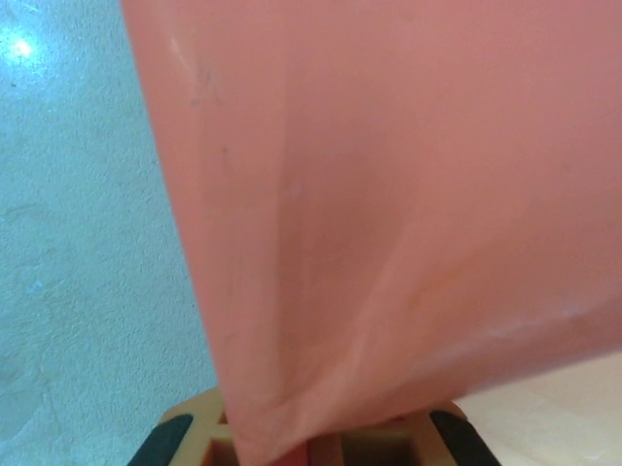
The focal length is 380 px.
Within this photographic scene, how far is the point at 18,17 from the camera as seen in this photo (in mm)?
123

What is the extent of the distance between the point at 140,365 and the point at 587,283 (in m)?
0.13

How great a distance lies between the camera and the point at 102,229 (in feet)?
0.38

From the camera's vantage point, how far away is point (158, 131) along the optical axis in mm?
115

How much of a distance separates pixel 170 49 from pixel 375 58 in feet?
0.20

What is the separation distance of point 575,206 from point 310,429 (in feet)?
0.31

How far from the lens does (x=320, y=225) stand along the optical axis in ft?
0.36

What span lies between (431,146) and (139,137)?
0.292ft

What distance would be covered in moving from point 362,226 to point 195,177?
0.05 m

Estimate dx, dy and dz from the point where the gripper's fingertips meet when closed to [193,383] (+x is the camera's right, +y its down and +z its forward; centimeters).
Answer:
(-3.5, 1.2, 1.9)

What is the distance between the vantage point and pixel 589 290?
10.5cm

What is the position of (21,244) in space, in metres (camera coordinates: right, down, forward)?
(-0.090, 0.004, 0.119)

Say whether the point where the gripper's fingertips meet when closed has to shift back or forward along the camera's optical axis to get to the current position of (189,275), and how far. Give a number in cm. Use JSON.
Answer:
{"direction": "forward", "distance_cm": 2.0}

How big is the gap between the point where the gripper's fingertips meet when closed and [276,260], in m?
0.03

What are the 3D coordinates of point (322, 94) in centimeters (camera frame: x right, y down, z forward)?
(0.4, -4.0, 11.2)

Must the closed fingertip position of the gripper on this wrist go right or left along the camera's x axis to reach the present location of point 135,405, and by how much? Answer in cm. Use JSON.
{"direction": "left", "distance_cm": 5.3}

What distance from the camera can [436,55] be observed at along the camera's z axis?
11.0cm

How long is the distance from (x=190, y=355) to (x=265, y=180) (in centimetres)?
5.7

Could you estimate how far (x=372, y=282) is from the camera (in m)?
0.10

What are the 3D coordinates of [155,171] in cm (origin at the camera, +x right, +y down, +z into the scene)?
(-4.7, -1.8, 11.7)

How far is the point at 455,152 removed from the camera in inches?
4.30

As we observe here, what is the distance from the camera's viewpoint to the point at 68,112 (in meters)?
0.12
